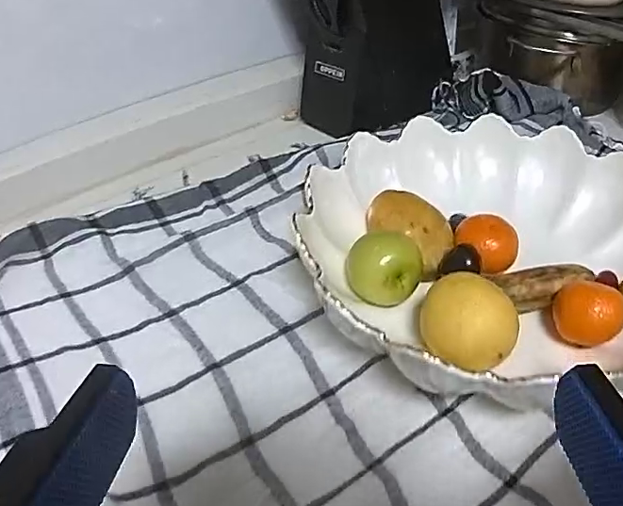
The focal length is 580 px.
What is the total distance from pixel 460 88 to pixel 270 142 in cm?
22.2

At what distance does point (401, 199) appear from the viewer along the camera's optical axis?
0.411 metres

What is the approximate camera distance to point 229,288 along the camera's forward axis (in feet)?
1.359

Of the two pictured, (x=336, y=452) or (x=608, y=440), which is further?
(x=336, y=452)

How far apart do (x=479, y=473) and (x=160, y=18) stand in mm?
469

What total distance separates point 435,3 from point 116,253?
400 millimetres

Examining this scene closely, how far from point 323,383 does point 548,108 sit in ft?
1.390

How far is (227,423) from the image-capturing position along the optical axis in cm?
32.3

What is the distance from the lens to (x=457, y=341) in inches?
12.09

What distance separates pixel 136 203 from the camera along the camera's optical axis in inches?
19.41

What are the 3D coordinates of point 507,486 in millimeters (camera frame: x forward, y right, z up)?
(279, 102, -126)

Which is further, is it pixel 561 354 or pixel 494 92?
pixel 494 92

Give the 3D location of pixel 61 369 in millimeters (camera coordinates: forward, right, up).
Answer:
(355, -165, -79)

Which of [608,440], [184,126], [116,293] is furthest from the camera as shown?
[184,126]

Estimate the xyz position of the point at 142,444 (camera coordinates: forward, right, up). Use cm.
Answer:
(31.2, -9.7, -11.0)

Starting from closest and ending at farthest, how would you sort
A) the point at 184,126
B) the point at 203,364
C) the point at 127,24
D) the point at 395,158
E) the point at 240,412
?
the point at 240,412
the point at 203,364
the point at 395,158
the point at 127,24
the point at 184,126

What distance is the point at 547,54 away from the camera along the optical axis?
580 mm

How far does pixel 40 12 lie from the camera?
1.424ft

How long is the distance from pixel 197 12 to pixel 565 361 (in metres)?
0.453

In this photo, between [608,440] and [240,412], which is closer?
[608,440]

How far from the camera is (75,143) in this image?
0.508m

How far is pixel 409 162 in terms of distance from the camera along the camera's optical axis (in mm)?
458

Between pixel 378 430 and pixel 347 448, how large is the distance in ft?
0.069
